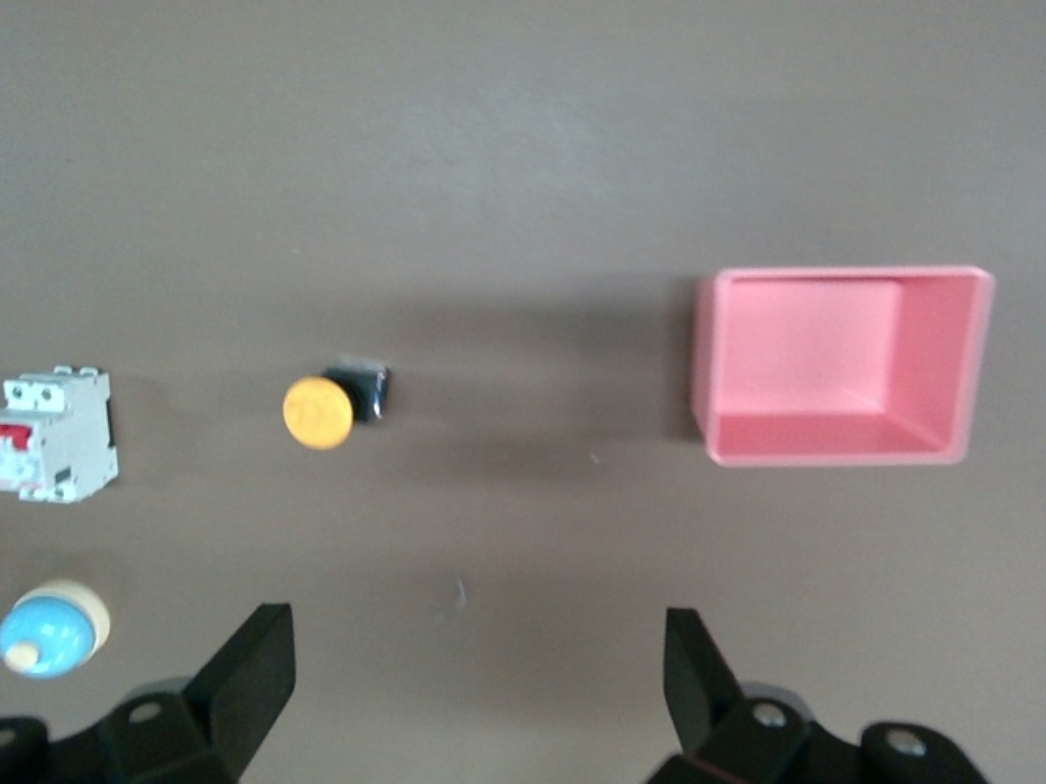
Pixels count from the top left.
Could you tell me the width of the yellow cap at [317, 407]?
[A] 5.5 cm [B] 3.8 cm
B
